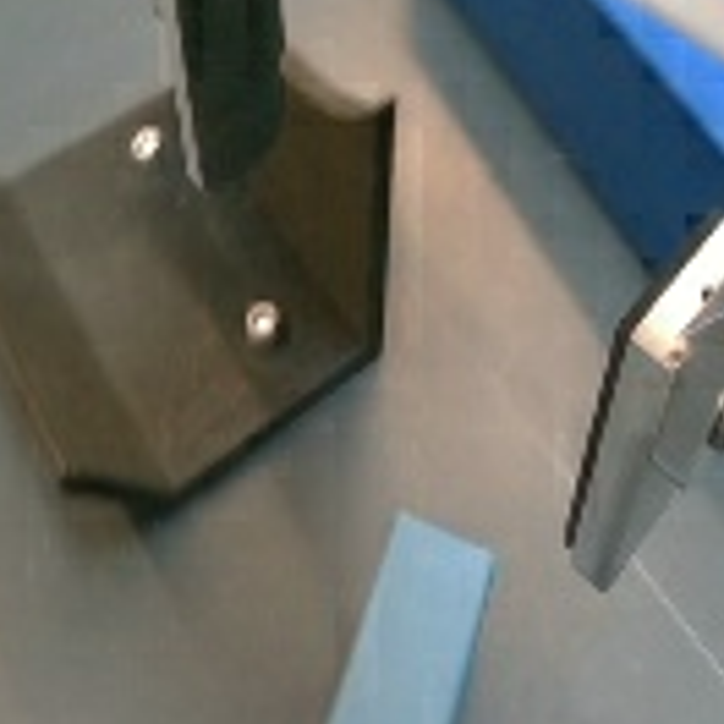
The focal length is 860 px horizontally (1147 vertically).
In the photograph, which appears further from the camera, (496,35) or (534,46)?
(496,35)

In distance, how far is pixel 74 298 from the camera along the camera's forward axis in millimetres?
278

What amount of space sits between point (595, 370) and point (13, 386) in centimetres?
17.6

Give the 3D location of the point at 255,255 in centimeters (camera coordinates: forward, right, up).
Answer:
(29.0, -3.6, 2.6)

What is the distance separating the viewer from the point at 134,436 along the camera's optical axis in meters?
0.250

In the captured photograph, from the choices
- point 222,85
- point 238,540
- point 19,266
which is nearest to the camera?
point 222,85

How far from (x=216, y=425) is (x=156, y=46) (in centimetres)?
15.0

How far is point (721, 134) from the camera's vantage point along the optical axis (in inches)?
10.21

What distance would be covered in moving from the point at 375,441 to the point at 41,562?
3.99 inches

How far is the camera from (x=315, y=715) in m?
0.220

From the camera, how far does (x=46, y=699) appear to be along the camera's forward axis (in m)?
0.221

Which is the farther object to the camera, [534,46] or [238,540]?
[534,46]

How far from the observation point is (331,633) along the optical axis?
23.2 centimetres

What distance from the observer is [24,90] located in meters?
0.338

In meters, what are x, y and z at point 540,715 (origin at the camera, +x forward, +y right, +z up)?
(0.222, 0.047, -0.071)

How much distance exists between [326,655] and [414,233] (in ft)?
0.409

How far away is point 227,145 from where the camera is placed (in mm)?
181

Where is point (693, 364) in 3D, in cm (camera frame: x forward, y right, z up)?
(10.4, 4.0, 0.0)

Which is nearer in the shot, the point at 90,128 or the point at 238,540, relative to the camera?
the point at 238,540

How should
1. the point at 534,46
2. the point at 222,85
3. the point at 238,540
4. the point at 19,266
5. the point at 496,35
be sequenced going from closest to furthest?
the point at 222,85 → the point at 238,540 → the point at 19,266 → the point at 534,46 → the point at 496,35

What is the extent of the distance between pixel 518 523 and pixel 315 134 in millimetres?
103

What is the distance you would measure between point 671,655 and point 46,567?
17.6 centimetres

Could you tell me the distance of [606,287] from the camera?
0.297 m
